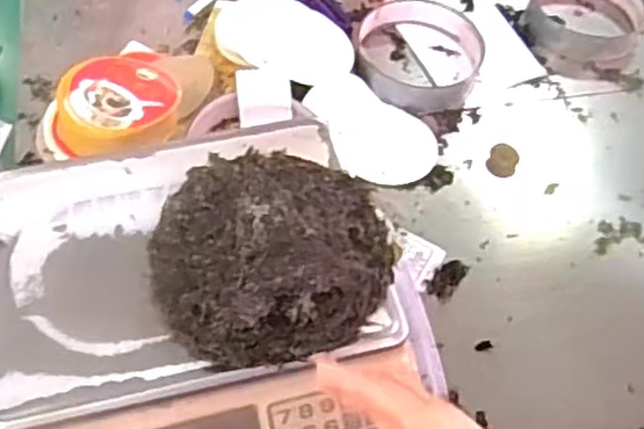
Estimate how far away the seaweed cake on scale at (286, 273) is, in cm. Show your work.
Endpoints: (149, 260), (395, 260)
Real size ≈ 19.0 cm
Size in the image = 395 − 149 = 246 px
Focal length ≈ 750 px
Distance = focal length × real size / size in the image = 750 × 19.0 / 246 = 57.9 cm
